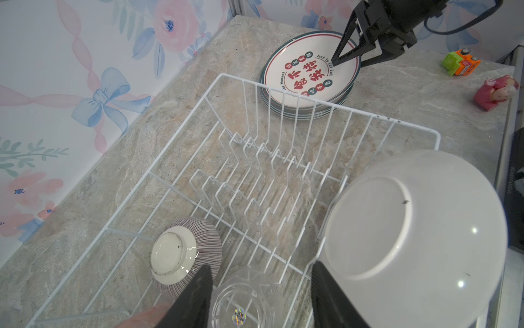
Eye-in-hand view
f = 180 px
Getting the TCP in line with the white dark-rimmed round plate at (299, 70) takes 102 millimeters to the right and 87 millimeters up.
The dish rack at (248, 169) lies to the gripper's left.
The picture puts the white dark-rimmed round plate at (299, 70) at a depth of 426 millimeters.
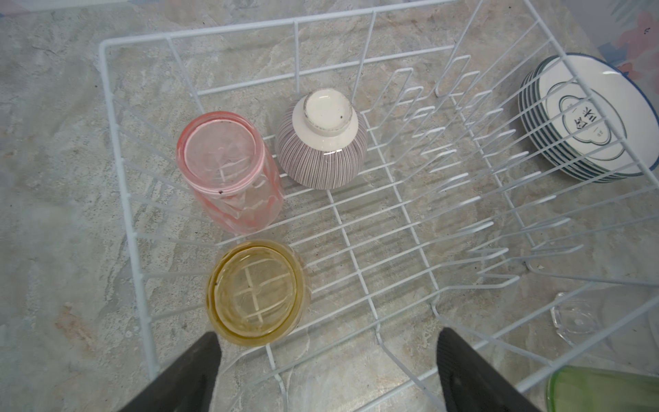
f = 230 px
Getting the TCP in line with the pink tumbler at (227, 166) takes 70 millimeters to the left and 38 millimeters up.
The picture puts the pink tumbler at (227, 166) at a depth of 172 millimeters.
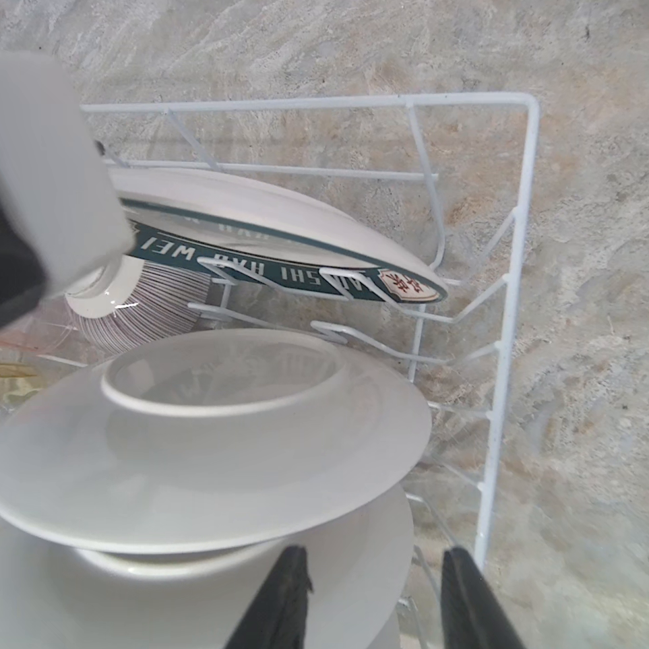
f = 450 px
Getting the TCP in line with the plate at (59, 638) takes 106 millimeters to the left and 76 millimeters down.
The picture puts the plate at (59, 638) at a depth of 156 millimeters.
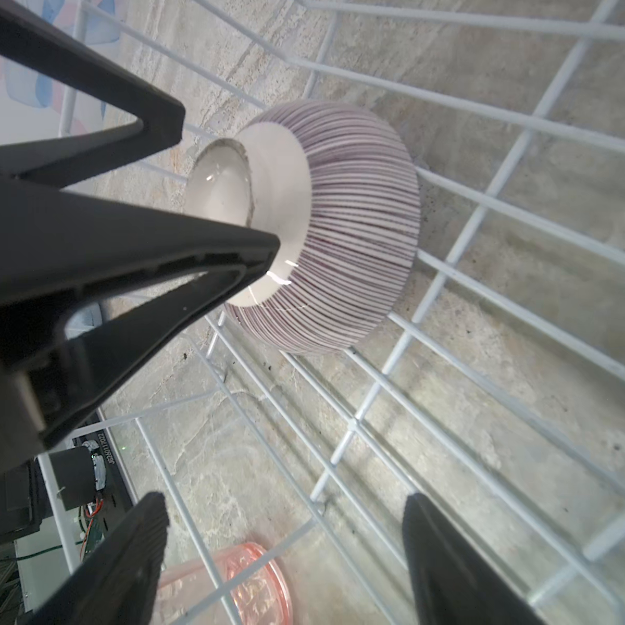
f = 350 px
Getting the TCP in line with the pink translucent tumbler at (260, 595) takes 14 millimeters to the left and 177 millimeters down.
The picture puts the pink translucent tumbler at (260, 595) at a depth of 235 millimeters.
